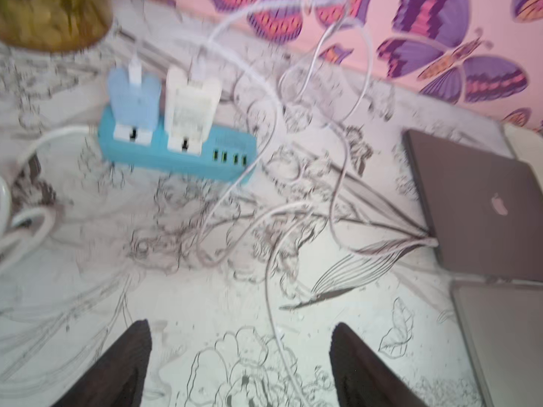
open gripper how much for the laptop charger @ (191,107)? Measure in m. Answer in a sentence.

The laptop charger @ (191,107) measures 0.044m across.

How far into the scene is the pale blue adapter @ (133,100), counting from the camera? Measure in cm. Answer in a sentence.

The pale blue adapter @ (133,100) lies at roughly 21.6cm from the camera.

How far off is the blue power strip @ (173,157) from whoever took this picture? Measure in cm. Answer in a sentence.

Looking through the camera, the blue power strip @ (173,157) is about 24.7cm away.

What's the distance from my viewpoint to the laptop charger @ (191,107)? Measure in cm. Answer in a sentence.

From the viewpoint of this photo, the laptop charger @ (191,107) is 22.3cm away.

